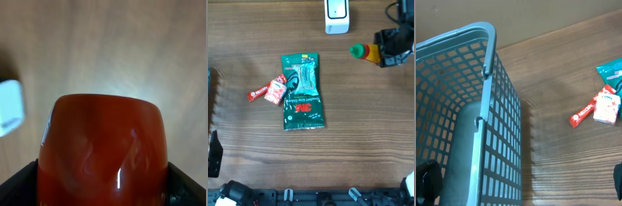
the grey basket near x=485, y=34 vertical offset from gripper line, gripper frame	2.8cm up
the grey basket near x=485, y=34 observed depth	41.7cm
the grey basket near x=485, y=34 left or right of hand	left
